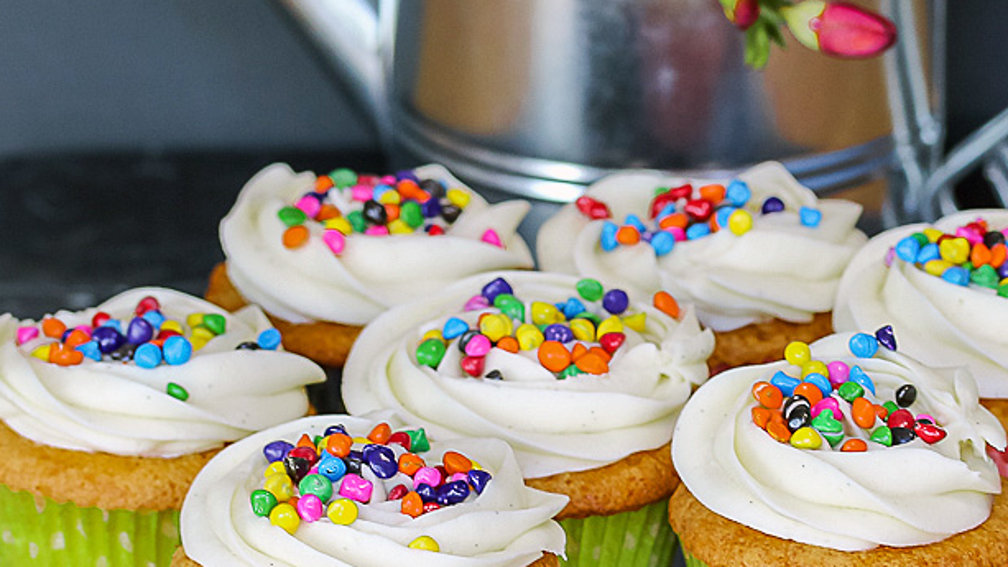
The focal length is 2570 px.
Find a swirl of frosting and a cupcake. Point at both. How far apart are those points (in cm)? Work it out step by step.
Swirl of frosting: at (375, 530), depth: about 48.0 cm
Cupcake: at (847, 543), depth: about 49.7 cm
Gap across the image: about 9.0 cm
Depth gap = 49.7 - 48.0 = 1.7 cm
Total distance = sqrt(gap across the image^2 + depth gap^2) = sqrt(9.0^2 + 1.7^2) = 9.2 cm
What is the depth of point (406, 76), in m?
0.655
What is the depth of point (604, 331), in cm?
55.1
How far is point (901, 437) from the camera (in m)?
0.506
